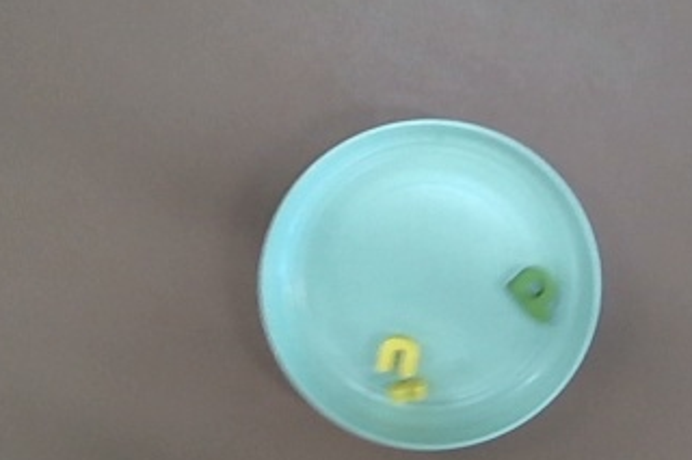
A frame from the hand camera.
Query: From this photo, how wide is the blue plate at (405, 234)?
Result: About 19.8cm.
